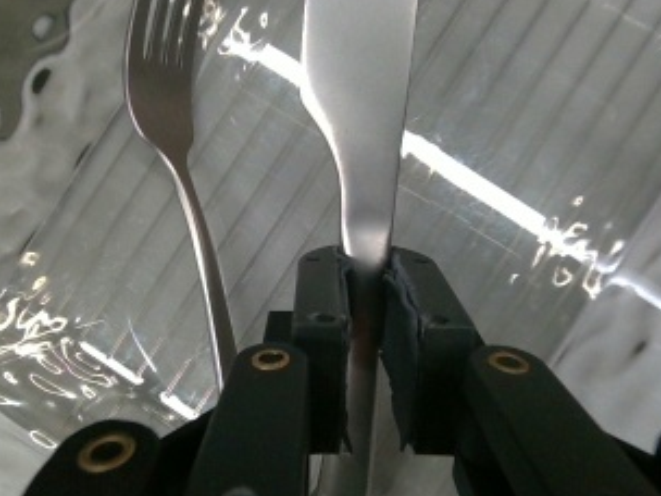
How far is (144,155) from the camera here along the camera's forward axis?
0.456 ft

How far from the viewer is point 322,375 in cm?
7.3

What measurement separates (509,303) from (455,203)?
0.033 m

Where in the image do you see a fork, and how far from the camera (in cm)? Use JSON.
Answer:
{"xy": [170, 109], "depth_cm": 13.9}

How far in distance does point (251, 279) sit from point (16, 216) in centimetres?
7.4

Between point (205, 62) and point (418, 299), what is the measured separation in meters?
0.101

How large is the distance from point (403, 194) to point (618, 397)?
74 millimetres

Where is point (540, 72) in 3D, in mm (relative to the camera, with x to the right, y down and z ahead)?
(61, -51, 140)

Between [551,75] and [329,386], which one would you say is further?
[551,75]

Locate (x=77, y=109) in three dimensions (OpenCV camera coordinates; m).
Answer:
(-0.077, -0.042, 0.140)

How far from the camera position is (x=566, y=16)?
140 millimetres

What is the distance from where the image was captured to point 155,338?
0.457ft

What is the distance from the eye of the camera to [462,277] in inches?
5.50

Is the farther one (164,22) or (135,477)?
(164,22)

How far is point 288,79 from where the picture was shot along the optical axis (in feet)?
0.456

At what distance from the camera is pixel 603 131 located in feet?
0.459

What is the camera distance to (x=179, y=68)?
0.139m
